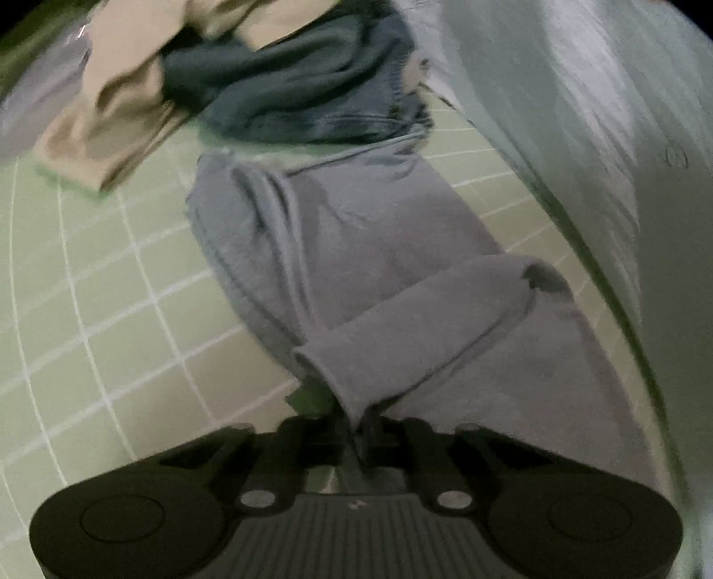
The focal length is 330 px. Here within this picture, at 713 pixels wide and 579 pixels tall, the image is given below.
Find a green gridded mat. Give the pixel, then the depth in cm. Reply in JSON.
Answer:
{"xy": [112, 312], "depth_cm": 13.6}

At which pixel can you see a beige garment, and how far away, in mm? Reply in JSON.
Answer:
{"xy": [120, 98], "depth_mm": 129}

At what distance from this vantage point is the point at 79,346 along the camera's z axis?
0.12 metres

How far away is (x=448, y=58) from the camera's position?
0.962 feet

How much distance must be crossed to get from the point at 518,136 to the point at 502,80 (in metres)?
0.07

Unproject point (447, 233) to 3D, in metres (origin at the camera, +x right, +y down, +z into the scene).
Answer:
(0.067, -0.066, 0.228)

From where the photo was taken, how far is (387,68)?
19.4 centimetres

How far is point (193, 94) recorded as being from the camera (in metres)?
0.18

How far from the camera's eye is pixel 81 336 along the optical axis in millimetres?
126

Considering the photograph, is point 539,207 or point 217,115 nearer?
point 217,115

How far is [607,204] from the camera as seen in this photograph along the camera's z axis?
24.0 cm

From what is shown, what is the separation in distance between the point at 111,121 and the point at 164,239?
9.1cm

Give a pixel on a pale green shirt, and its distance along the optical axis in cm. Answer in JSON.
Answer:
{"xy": [602, 112], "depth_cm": 19.2}

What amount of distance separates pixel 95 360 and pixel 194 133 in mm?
172

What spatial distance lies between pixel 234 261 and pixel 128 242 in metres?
0.07

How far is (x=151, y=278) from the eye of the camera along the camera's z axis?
0.492 ft

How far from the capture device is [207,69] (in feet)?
0.53

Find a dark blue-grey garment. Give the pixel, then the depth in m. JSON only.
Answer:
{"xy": [303, 89], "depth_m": 0.177}

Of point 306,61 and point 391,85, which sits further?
point 391,85

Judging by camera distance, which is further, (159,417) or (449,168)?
(449,168)

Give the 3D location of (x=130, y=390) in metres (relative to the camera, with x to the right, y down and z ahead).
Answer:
(-0.105, 0.031, 0.128)
